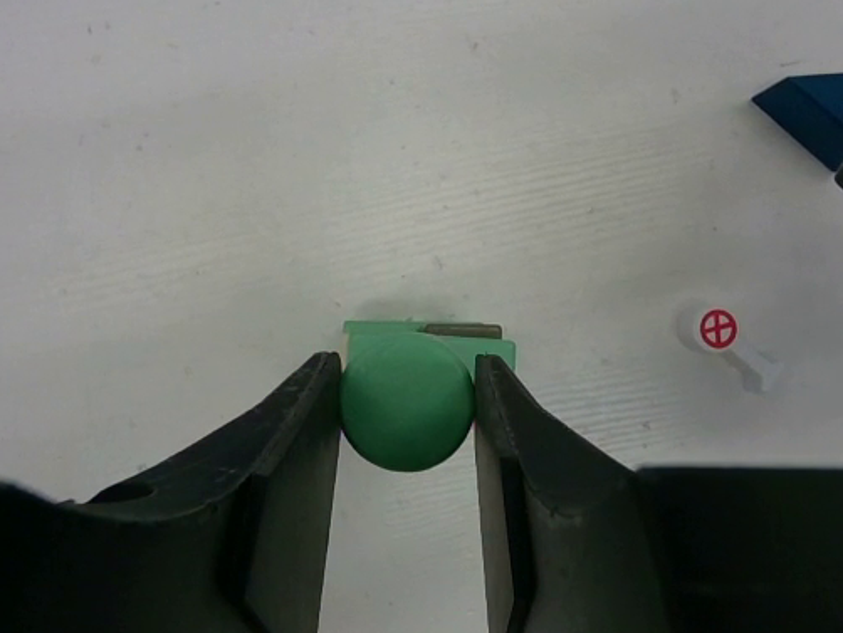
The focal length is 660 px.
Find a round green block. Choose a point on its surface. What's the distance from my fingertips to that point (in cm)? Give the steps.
Where the fingertips would meet: at (400, 402), depth ~ 14.8 cm
Round green block: at (405, 385), depth ~ 13.7 cm
Forward = object depth - fingertip depth = 13.7 - 14.8 = -1.1 cm
Right of the fingertips ~ 0.2 cm
Down from the fingertips ~ -0.5 cm
Total distance = sqrt(forward**2 + right**2 + down**2) = sqrt((-1.1)**2 + 0.2**2 + (-0.5)**2) = 1.2 cm
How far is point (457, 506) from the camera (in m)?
0.296
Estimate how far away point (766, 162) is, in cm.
32.2
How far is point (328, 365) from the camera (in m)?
0.140
